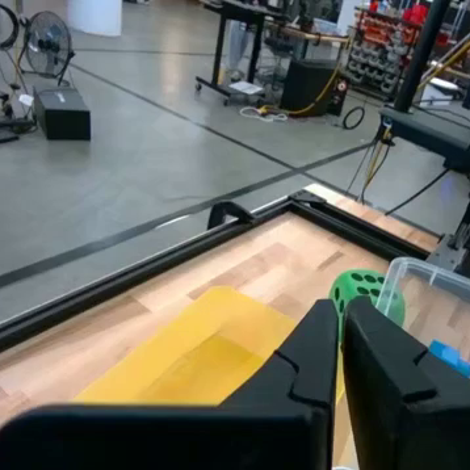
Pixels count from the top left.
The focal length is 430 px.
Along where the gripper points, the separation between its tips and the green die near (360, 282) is 40.0 centimetres.
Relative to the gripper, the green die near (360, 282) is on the right.
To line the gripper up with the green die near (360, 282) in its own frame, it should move 6.8 centimetres to the right and 18.3 centimetres down.
